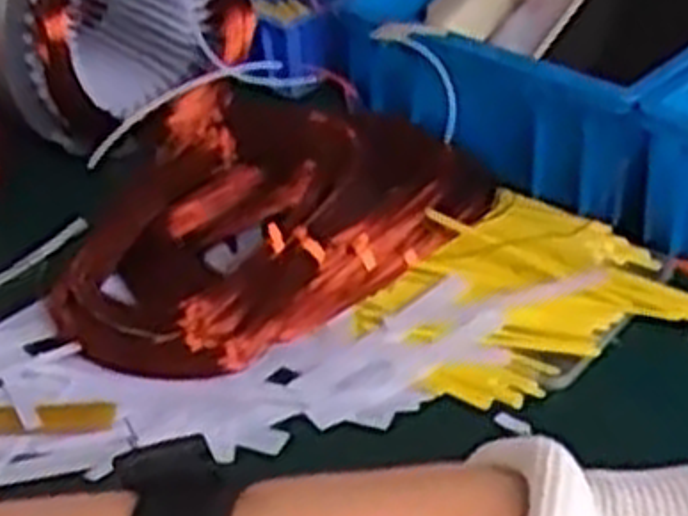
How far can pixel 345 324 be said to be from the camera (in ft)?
2.132

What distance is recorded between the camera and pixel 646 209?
0.706m

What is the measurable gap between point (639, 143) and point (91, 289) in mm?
284

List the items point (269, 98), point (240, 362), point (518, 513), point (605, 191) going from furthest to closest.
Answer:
point (269, 98) → point (605, 191) → point (240, 362) → point (518, 513)

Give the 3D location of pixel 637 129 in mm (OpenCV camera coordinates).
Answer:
(147, -65, 688)

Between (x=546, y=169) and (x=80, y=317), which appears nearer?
(x=80, y=317)

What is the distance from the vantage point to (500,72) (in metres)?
0.723

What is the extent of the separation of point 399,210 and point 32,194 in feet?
0.675

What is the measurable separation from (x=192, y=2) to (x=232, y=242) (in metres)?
0.141

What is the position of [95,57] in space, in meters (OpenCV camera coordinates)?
(-0.140, -0.112, 0.750)

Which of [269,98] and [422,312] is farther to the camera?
[269,98]

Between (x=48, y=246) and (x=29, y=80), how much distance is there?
0.095 m

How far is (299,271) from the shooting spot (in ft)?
2.130

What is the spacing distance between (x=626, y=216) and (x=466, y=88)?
0.353 ft

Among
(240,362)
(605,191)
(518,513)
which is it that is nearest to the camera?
(518,513)

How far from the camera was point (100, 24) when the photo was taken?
2.425ft

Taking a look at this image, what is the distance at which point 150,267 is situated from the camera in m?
0.702

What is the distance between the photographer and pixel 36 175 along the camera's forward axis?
744 millimetres

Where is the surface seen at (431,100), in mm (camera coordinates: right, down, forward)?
(51, -92, 792)

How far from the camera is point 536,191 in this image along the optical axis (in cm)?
74.6

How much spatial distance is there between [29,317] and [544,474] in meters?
0.432

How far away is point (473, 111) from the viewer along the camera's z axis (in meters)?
0.737

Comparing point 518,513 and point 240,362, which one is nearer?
point 518,513
